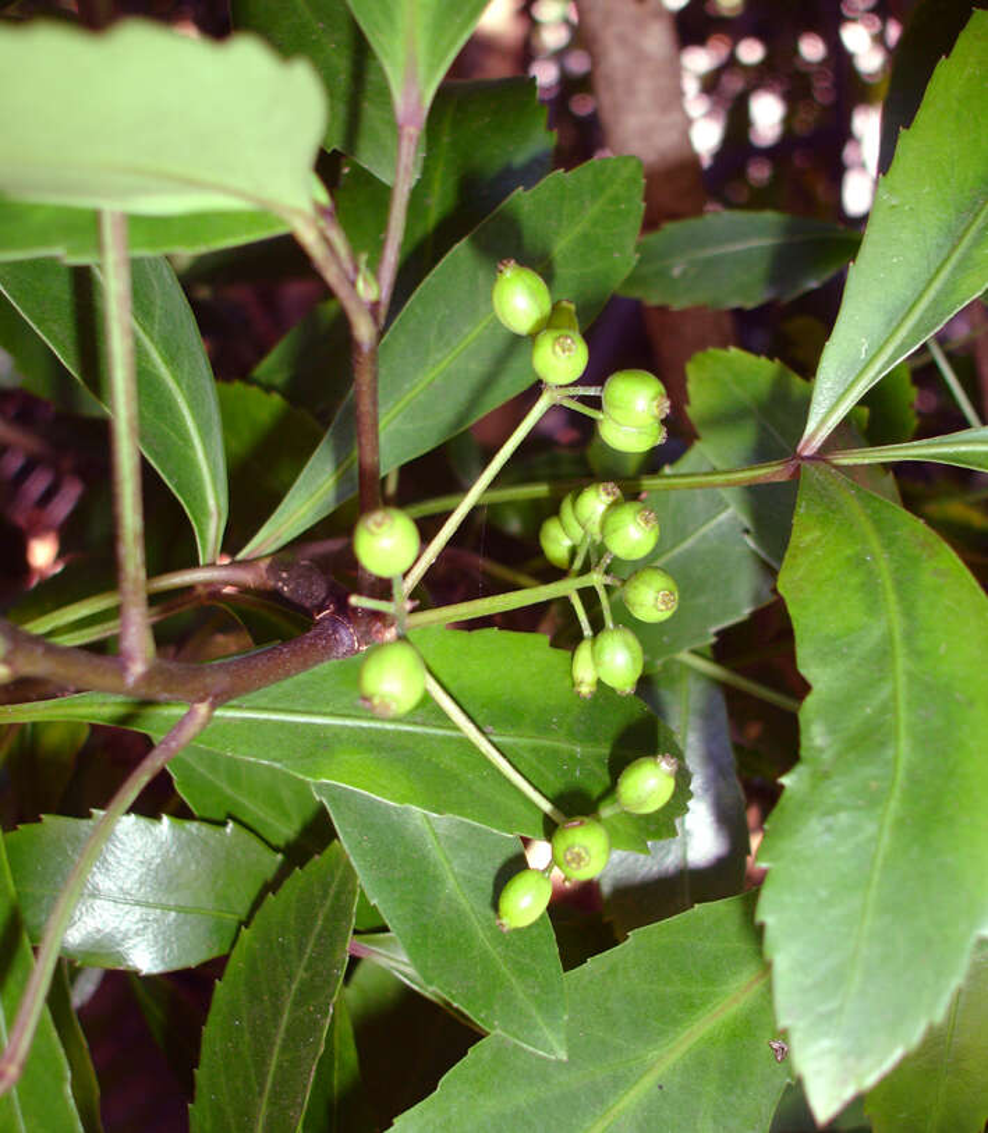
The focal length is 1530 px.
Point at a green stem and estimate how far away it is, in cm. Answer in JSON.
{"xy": [124, 448], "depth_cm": 12.8}
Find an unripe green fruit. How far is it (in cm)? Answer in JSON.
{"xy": [392, 679], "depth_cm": 13.7}
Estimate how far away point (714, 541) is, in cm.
20.3
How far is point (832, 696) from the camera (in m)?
0.144
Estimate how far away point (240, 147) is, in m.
0.117
